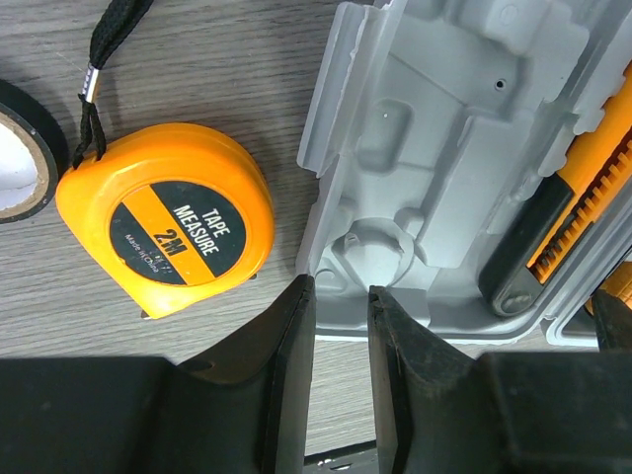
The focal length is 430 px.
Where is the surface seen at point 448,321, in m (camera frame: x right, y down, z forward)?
(0.061, 0.039, 0.191)

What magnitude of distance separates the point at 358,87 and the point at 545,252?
0.117m

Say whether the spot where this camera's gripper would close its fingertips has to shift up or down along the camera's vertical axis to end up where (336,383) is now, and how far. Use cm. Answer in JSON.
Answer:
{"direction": "down", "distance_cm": 6.2}

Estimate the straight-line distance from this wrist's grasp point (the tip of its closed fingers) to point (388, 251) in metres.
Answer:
0.027

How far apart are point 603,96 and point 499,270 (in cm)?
7.8

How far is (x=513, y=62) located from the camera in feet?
0.418

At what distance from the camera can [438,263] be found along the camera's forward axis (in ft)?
0.541

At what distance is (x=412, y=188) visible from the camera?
0.149m

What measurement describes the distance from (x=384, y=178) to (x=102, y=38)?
9.1 cm

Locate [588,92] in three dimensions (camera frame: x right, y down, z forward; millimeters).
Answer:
(88, -47, 131)

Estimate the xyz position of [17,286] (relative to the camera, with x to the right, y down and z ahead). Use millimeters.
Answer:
(-109, 18, 163)

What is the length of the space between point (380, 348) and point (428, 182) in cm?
7.8

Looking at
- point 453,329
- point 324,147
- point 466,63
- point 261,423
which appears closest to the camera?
point 261,423

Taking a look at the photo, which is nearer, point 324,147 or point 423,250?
point 324,147

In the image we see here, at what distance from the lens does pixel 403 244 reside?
165 mm

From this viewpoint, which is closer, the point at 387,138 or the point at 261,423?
the point at 261,423

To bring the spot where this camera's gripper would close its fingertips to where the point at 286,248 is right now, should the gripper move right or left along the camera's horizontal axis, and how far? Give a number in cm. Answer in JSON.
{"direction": "left", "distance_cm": 1.9}

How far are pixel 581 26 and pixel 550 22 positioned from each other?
0.014 meters

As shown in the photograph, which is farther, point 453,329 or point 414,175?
point 453,329

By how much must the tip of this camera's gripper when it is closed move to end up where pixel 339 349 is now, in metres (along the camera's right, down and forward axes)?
(0.004, 0.038, 0.067)

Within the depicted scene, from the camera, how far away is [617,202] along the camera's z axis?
0.523 ft

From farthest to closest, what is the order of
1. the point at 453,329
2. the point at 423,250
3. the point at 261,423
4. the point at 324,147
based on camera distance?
the point at 453,329
the point at 423,250
the point at 324,147
the point at 261,423

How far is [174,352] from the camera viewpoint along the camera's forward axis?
197mm

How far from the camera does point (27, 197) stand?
0.131 m

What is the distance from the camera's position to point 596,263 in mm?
177

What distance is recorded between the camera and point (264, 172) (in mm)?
151

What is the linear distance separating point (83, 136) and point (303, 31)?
0.069 meters
